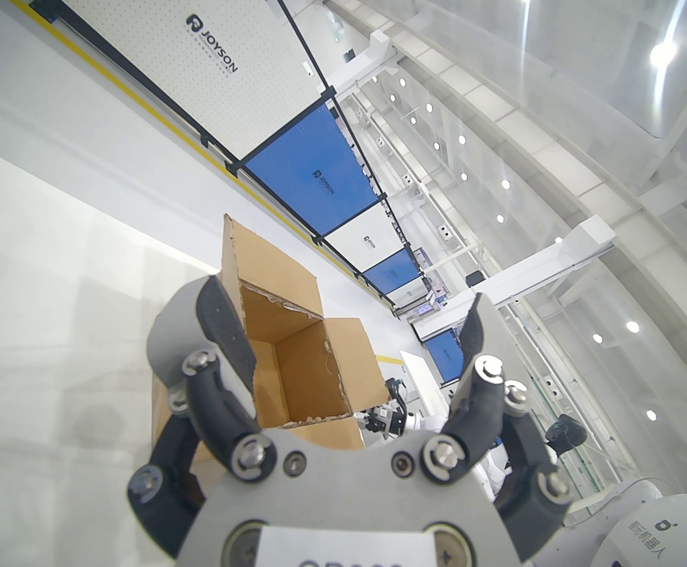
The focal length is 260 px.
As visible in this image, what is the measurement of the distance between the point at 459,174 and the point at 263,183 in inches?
233.97

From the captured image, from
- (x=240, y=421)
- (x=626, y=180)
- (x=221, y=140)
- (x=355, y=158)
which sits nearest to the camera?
(x=240, y=421)

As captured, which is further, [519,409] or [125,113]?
[125,113]

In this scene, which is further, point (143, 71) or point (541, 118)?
point (541, 118)

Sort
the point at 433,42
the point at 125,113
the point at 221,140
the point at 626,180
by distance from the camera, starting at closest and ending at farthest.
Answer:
the point at 125,113
the point at 221,140
the point at 626,180
the point at 433,42

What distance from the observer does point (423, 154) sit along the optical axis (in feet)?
23.267

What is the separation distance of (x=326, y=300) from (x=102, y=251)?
8.310ft

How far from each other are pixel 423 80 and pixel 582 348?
7.536 meters

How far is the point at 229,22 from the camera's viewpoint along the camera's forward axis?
153.0cm

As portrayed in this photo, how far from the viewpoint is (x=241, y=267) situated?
0.436 meters

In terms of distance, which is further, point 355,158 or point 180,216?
point 355,158

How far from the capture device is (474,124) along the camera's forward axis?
5599 mm

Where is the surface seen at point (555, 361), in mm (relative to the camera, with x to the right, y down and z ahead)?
(4963, 1887, 5981)

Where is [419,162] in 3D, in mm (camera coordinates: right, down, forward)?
(1942, -3370, 7063)

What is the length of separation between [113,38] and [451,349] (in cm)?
676.5

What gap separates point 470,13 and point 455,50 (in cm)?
82.8

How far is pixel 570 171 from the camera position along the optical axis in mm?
4346

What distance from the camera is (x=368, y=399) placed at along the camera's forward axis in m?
0.574

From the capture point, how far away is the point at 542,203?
16.499 feet

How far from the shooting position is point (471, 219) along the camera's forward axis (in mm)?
6646

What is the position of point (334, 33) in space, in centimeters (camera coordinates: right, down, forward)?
(-39.0, -633.7, 614.7)

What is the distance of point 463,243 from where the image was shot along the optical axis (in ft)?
22.001

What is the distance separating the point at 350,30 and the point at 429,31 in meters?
2.207
